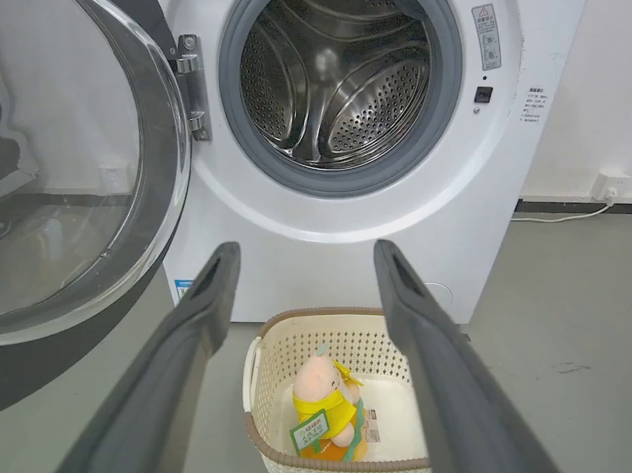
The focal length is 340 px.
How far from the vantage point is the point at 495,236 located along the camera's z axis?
1.897 feet

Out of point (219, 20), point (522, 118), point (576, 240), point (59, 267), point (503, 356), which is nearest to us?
point (59, 267)

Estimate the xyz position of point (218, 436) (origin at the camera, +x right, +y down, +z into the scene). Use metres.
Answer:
(-0.155, 0.318, 0.531)

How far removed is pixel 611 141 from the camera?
3.384 ft

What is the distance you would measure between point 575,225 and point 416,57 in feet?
2.68

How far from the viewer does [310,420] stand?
1.358 feet

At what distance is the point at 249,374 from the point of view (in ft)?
1.40

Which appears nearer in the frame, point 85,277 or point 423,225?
point 85,277

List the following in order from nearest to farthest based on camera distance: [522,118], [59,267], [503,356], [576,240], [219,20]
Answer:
[59,267], [219,20], [522,118], [503,356], [576,240]

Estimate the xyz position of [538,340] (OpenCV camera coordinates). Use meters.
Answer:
(0.473, 0.224, 0.709)

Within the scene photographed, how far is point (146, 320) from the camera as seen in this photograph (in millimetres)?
730

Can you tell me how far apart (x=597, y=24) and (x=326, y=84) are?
0.76 m

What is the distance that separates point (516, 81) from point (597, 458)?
592mm

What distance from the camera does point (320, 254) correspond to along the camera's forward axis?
0.60 m

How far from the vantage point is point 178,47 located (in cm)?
43.0

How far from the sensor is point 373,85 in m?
0.80

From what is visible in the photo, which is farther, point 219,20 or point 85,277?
point 219,20

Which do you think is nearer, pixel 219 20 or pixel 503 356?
pixel 219 20

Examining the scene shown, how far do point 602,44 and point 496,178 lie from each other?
0.76 meters

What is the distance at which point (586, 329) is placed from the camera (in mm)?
734

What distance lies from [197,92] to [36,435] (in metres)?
0.60

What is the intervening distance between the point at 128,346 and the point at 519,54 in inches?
32.69

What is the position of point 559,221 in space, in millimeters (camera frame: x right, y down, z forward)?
(828, -50, 1131)
